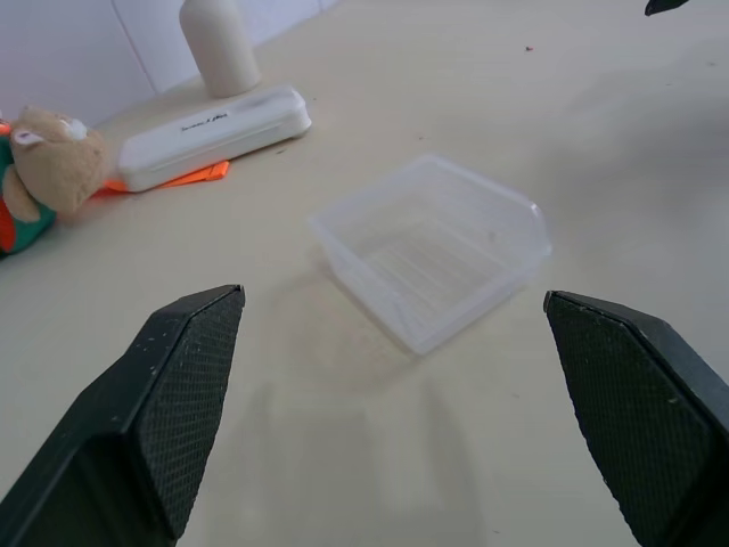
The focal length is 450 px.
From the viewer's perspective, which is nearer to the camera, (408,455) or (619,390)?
(619,390)

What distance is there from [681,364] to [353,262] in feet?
0.668

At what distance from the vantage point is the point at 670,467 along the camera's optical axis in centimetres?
6.2

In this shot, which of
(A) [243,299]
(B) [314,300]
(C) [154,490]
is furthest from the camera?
(B) [314,300]

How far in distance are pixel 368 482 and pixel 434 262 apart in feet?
0.445

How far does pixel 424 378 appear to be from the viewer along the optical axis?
21.6 centimetres

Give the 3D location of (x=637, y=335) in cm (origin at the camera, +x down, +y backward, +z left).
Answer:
(1.0, -7.2, -4.4)

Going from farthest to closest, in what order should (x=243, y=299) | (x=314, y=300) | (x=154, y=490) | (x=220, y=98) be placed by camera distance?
1. (x=220, y=98)
2. (x=314, y=300)
3. (x=243, y=299)
4. (x=154, y=490)

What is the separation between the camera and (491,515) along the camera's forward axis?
16.3 cm

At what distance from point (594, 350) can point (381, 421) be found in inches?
5.41

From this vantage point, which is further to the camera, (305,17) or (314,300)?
(305,17)

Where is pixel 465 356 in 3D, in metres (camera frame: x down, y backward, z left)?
(0.040, -0.221, -0.050)

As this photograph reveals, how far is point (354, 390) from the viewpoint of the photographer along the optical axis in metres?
0.219

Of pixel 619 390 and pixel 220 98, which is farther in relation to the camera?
pixel 220 98

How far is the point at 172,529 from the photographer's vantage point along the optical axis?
0.065 metres

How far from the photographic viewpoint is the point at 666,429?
6.3cm

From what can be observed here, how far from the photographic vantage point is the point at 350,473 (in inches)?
7.42

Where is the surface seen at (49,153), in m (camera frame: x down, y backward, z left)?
(-0.094, -0.343, 0.241)

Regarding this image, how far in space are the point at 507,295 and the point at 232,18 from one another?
463 millimetres

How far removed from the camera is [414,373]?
219mm

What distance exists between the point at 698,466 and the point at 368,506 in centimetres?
14.3

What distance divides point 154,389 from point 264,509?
0.478ft

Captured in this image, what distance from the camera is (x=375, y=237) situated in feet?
0.975
